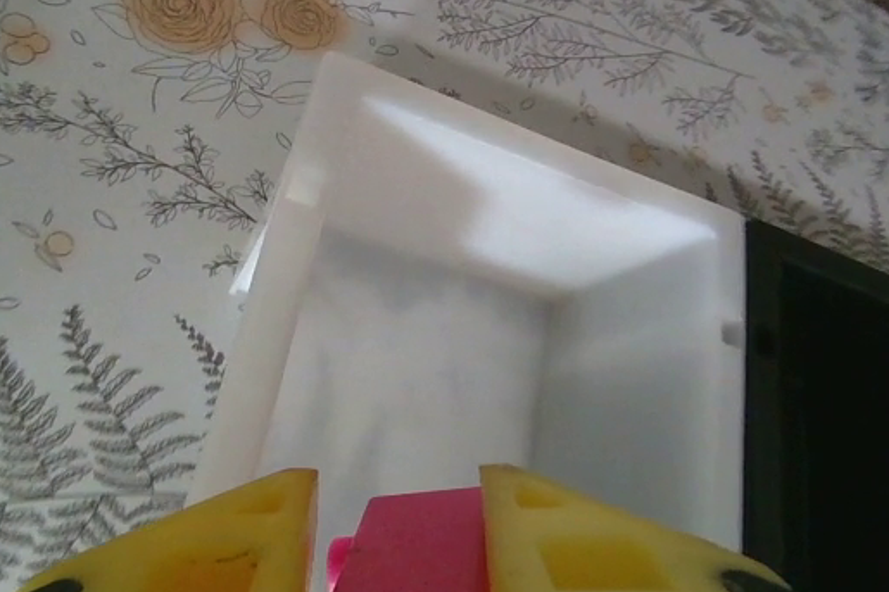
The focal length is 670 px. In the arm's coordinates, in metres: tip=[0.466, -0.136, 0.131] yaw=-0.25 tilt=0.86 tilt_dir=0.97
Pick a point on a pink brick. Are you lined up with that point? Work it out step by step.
Pink brick: at (413, 584)
Going straight down, the gripper lands at: (381, 502)
Gap right in the image ≈ -0.001 m
Gap up in the image ≈ -0.009 m
Image right, in the arm's axes = (cos(yaw), sin(yaw)) = (cos(-0.25), sin(-0.25)) = (0.969, -0.247)
Image up, in the arm's axes = (-sin(yaw), cos(yaw)) = (0.247, 0.969)
Move = gap right * image right + gap up * image up = -0.001 * (0.969, -0.247) + (-0.009) * (0.247, 0.969) = (-0.003, -0.008) m
New position = tip + move = (0.466, -0.136) + (-0.003, -0.008) = (0.463, -0.144) m
Length of the move = sqrt((-0.003)^2 + (-0.008)^2) = 0.009 m
Lined up (within 0.02 m)? 0.009 < 0.02, so yes
